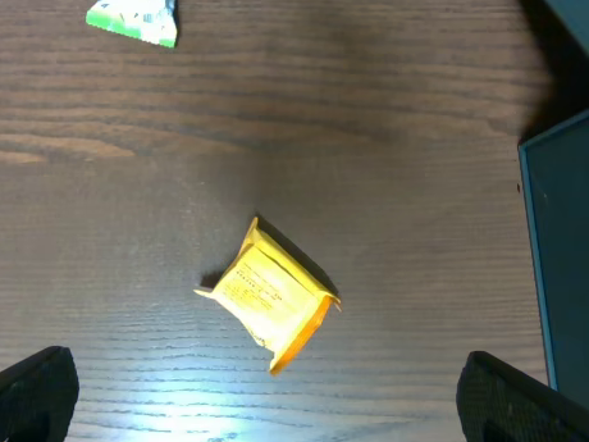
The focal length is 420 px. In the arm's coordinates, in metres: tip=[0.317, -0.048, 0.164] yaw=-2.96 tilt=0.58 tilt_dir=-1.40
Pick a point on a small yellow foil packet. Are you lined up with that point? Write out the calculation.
Small yellow foil packet: pixel (268, 291)
Going straight down, the gripper lands at: (259, 314)
Offset right in the image ≈ 0.004 m
Offset up in the image ≈ 0.013 m
Image right, in the arm's axes = (cos(yaw), sin(yaw)) = (cos(-2.96), sin(-2.96)) = (-0.984, -0.181)
Image up, in the arm's axes = (-sin(yaw), cos(yaw)) = (0.181, -0.984)
Move = offset right * image right + offset up * image up = 0.004 * (-0.984, -0.181) + 0.013 * (0.181, -0.984) = (-0.002, -0.014) m
Target = tip + move = (0.317, -0.048) + (-0.002, -0.014) = (0.315, -0.062) m
Length of the move = sqrt((-0.002)^2 + (-0.014)^2) = 0.014 m
Lined up (within 0.02 m)? 0.014 < 0.02, so yes
